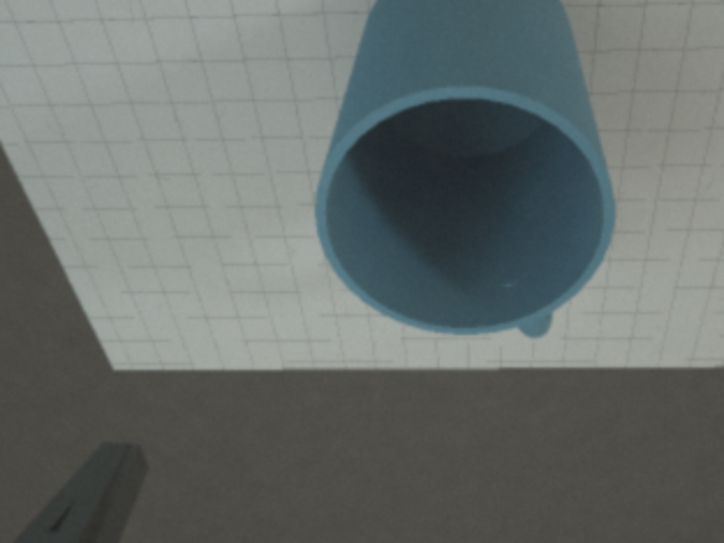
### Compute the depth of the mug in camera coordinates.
About 30 centimetres.

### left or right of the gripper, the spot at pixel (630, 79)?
Right.

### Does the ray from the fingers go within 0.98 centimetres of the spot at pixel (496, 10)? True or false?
False.

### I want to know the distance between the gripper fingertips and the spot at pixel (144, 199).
About 27 centimetres.

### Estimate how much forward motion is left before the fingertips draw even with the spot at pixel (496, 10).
About 15 centimetres.

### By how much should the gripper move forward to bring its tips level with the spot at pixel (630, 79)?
About 21 centimetres.

